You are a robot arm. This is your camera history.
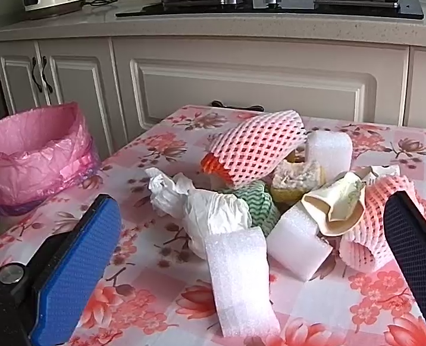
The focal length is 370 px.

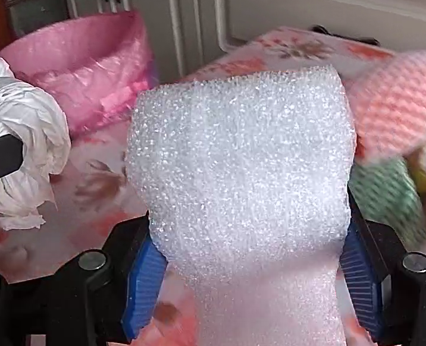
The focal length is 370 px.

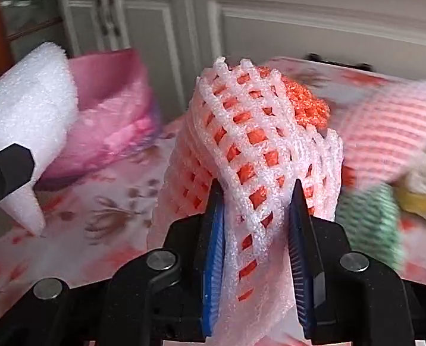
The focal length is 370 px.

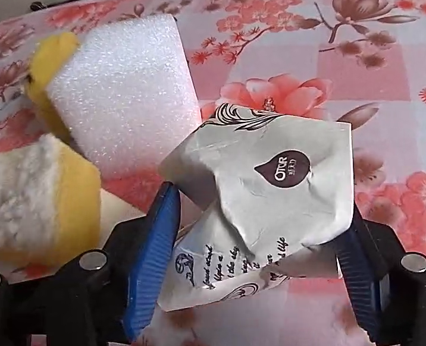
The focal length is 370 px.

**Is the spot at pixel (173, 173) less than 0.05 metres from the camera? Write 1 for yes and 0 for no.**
0

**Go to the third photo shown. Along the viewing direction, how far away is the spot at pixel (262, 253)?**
0.108 metres

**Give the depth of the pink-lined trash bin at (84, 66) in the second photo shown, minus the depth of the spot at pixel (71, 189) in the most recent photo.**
0.239 metres

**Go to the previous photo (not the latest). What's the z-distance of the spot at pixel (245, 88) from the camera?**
0.130 metres

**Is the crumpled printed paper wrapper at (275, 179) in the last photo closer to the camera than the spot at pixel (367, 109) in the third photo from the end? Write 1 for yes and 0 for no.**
1

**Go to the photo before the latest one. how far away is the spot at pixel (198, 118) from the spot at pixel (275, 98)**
0.029 metres

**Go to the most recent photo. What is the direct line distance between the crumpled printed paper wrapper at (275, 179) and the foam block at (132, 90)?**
0.086 metres

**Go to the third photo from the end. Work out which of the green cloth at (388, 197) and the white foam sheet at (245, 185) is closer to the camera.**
The white foam sheet

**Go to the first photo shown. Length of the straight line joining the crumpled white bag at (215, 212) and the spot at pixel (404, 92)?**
0.469 metres

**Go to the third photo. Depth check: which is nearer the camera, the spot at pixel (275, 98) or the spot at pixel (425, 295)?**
The spot at pixel (425, 295)

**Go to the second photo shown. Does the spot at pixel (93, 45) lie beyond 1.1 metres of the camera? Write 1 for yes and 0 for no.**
0

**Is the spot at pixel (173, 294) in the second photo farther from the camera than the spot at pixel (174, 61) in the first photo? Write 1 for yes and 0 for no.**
0

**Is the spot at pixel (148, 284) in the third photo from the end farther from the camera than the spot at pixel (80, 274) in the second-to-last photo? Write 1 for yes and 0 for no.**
0

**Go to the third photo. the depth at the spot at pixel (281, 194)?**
0.110 metres

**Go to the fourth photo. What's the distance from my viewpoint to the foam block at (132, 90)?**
0.158 metres

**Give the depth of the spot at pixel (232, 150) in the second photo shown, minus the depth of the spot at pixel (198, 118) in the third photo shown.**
-0.044 metres

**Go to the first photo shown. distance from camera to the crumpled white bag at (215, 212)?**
0.392 metres

